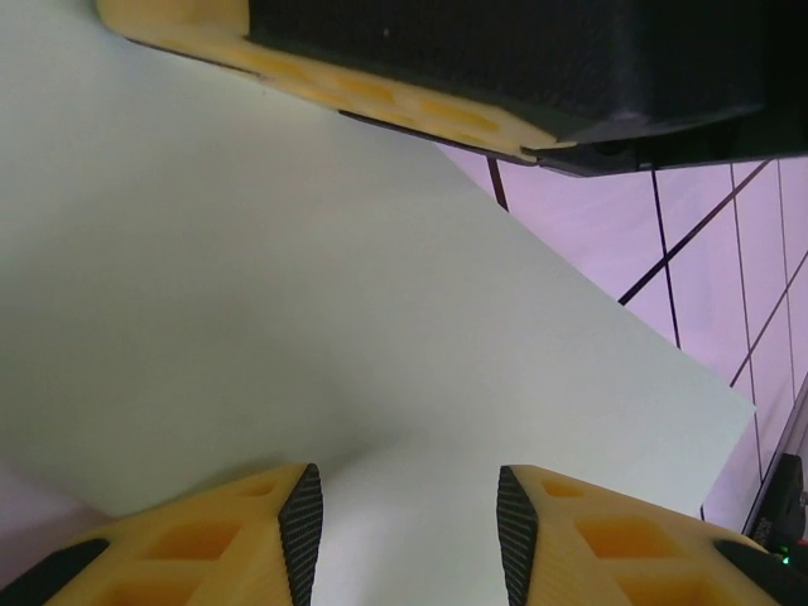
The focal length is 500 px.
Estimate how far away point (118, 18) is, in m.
0.063
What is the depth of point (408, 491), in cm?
11.7
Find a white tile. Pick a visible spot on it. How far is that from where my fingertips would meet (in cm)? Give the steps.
Where the fingertips would meet: pixel (409, 487), depth ≈ 9.4 cm
White tile: pixel (759, 201), depth ≈ 30.4 cm
Ahead = object depth − fingertip depth = 30.4 − 9.4 = 21.0 cm
Right of the fingertips ≈ 21.9 cm
Down from the fingertips ≈ -9.8 cm
Distance = √(ahead² + right² + down²) = √(21.0² + 21.9² + (-9.8)²) = 31.9 cm
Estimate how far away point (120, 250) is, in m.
0.075
